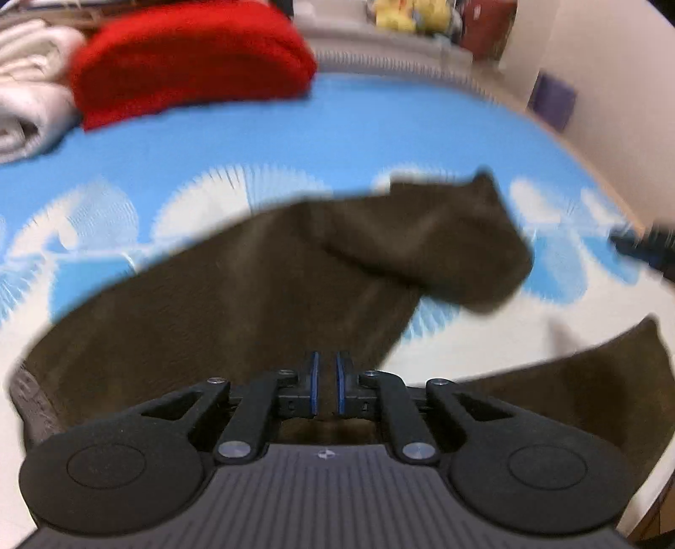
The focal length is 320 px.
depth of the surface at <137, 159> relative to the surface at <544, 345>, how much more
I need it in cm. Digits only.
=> 16.5
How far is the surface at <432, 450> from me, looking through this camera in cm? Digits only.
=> 6.1
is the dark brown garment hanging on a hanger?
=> No, it's lying flat.
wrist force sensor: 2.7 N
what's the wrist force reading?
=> The wrist force sensor reads 2.7 N.
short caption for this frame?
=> Gripper over dark clothing on a patterned sheet
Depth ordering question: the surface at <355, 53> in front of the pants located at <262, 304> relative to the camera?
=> No
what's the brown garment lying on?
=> It's on a surface covered with a blue and white patterned cloth, which looks like a bed.
